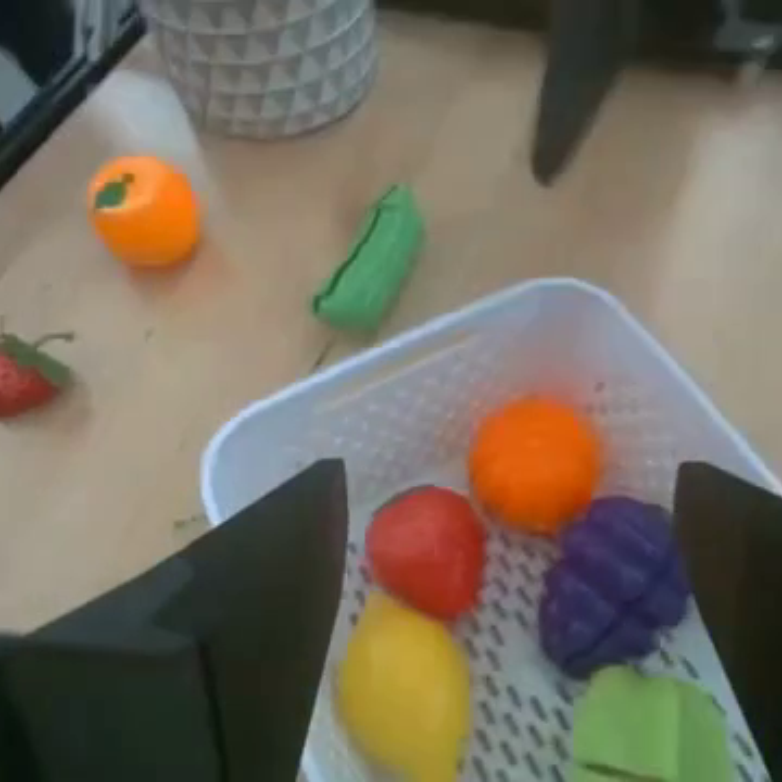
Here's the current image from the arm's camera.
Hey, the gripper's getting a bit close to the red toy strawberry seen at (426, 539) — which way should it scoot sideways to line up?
left
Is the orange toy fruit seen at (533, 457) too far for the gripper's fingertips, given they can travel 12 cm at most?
yes
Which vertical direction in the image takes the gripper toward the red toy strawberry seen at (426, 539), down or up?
down
